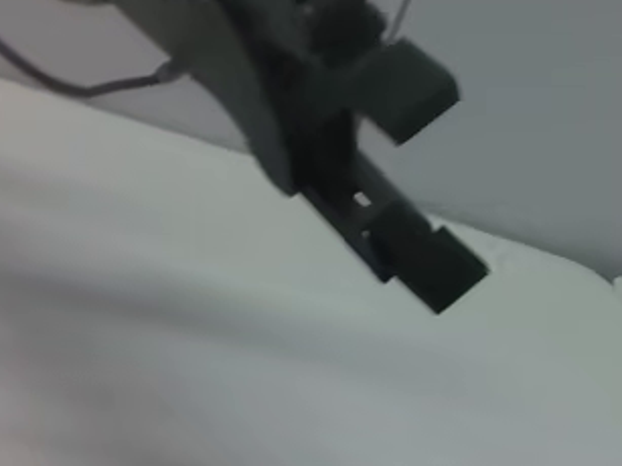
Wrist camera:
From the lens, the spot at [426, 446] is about 53 centimeters away.
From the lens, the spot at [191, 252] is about 63 centimeters away.
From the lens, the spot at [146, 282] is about 58 centimeters away.
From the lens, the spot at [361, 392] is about 56 centimeters away.
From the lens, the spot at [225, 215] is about 70 centimeters away.
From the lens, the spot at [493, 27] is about 82 centimeters away.
